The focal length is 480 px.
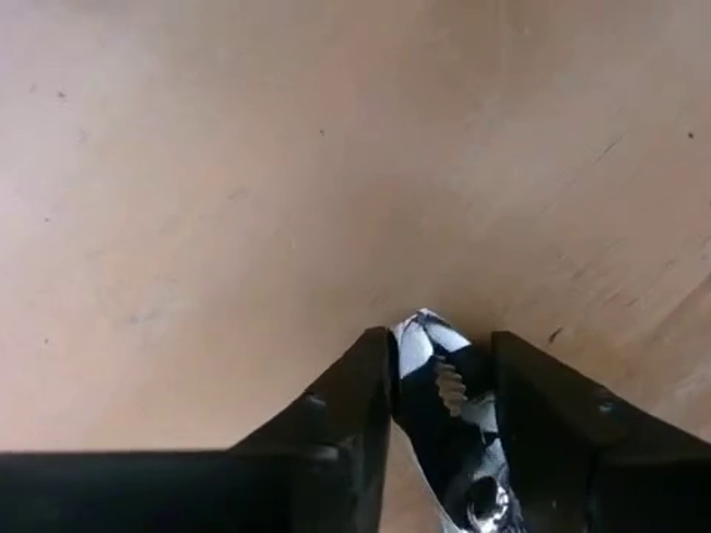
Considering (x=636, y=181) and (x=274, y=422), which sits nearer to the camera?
(x=274, y=422)

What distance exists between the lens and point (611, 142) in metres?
0.095

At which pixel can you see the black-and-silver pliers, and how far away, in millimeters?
[445, 393], 98 millimeters

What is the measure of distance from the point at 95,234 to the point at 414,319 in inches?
2.75

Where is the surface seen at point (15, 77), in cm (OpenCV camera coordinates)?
(-7.0, -3.9, 10.5)

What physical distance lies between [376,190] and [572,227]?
0.041 m

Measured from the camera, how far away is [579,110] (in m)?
0.095

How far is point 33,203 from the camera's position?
4.20 inches

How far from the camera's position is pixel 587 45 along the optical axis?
0.307 feet

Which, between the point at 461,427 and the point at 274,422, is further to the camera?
the point at 461,427

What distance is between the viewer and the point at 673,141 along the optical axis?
0.093 m

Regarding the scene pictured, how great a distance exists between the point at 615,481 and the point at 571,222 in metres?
0.057

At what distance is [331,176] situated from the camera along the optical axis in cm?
10.0

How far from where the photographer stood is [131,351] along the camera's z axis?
0.107 m

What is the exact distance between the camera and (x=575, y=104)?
9.5cm

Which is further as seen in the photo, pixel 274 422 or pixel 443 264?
pixel 443 264

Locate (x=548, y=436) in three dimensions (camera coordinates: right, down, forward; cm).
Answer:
(2.9, 2.6, 7.0)

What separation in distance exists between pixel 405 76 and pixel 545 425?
7.1cm
